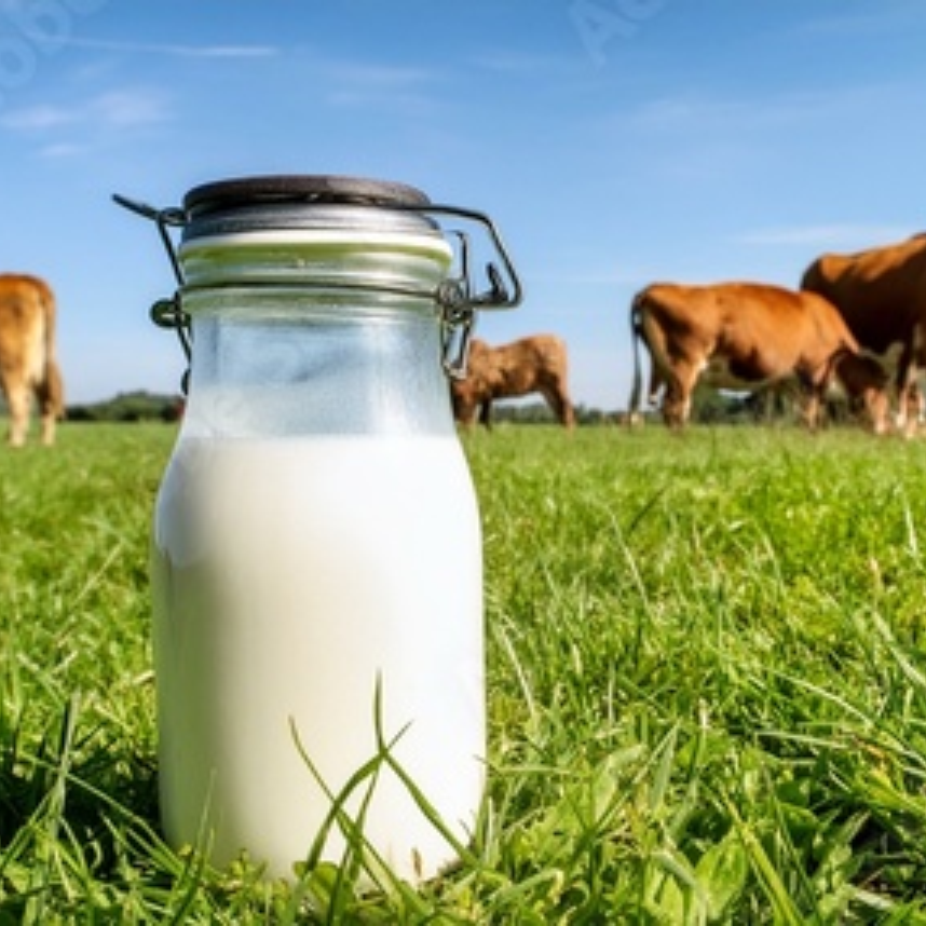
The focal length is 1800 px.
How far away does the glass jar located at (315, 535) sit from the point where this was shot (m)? Its depth is about 0.535 m.
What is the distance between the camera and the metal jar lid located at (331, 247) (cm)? About 53.2 cm from the camera.
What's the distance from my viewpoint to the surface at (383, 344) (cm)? It's about 55.8 cm away.
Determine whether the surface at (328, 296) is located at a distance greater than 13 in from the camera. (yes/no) Yes
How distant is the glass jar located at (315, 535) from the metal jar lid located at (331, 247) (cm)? Straight line: 8.5 cm.
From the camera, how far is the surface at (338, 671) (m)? I'd say 0.537 m.
